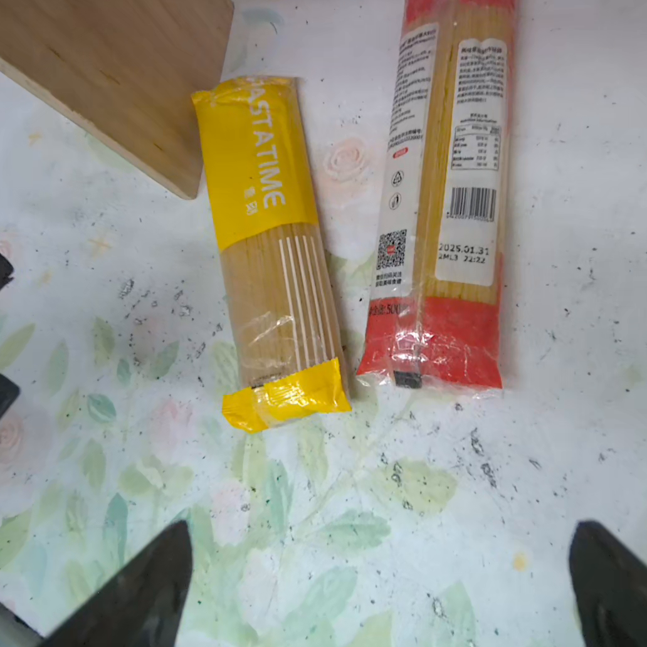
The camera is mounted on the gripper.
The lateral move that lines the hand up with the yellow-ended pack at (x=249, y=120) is 10.0 cm left.
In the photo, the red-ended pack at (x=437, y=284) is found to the right of the gripper.
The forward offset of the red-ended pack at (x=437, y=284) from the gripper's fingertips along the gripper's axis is 16.6 cm.
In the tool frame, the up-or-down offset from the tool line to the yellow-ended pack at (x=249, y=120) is 6.0 cm up.
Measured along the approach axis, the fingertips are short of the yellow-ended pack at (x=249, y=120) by 29.5 cm.
